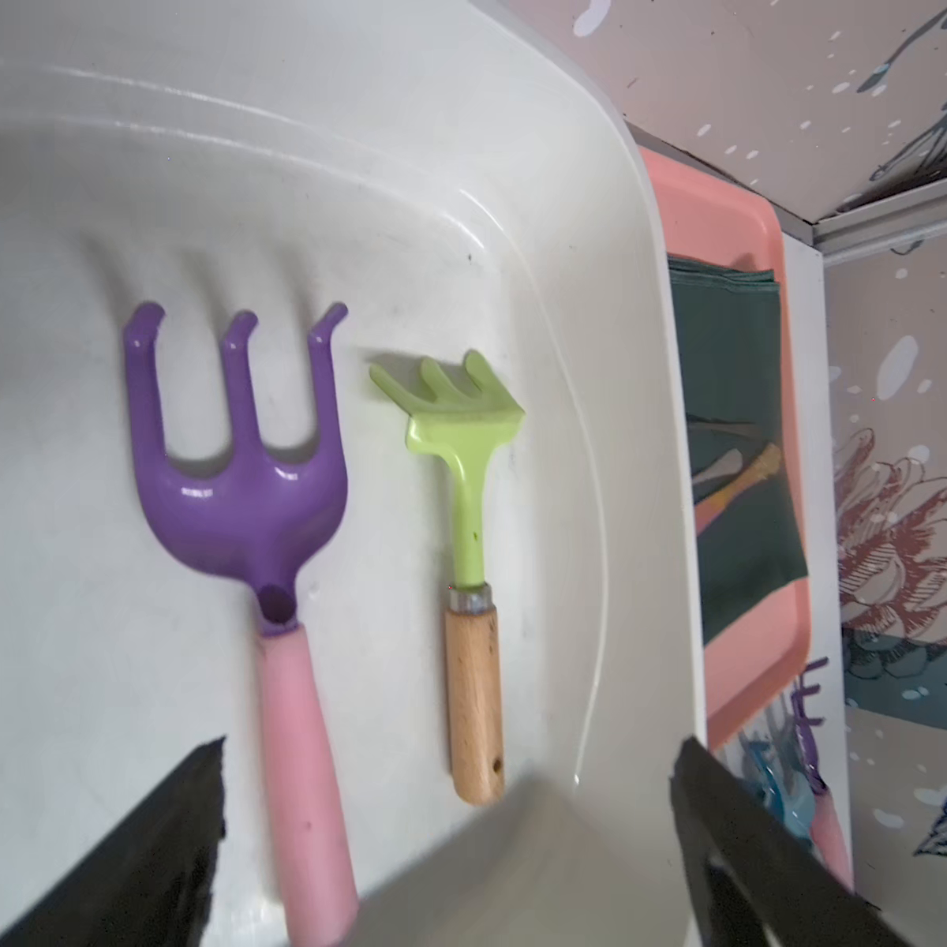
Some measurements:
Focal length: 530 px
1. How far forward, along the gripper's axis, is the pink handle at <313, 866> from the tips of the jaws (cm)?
4.2
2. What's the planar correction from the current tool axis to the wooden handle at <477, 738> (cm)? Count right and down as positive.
1.2, 11.3
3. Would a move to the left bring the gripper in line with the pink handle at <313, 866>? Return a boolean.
True
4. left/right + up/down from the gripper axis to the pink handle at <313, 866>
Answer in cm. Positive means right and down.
-4.7, 10.9
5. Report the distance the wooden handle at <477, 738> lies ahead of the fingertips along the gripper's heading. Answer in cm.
9.1
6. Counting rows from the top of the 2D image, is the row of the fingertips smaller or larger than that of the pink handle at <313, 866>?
Smaller
